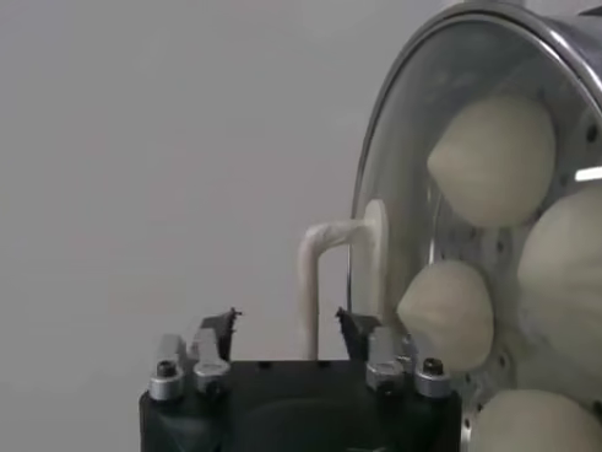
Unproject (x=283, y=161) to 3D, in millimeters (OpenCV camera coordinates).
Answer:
(-24, -84, 528)

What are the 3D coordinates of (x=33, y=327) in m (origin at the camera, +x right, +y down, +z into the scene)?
(-0.335, 0.127, 0.474)

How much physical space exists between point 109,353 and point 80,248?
137 mm

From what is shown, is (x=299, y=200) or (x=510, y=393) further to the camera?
(x=299, y=200)

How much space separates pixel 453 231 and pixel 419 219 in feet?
0.090

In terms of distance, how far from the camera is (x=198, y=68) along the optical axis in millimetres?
513

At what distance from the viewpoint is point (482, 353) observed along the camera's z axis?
268mm

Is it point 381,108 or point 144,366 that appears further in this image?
point 144,366

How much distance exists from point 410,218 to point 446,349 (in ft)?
0.362

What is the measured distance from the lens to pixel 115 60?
0.497 m

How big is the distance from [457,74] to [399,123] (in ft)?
0.169

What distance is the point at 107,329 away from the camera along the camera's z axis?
0.490 metres

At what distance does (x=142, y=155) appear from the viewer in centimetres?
50.0

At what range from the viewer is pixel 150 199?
500 mm

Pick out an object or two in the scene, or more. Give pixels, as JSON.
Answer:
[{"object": "glass cover", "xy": [412, 183]}]

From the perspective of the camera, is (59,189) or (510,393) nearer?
(510,393)

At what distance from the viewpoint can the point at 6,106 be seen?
0.472 metres

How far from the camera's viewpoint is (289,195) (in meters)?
0.529
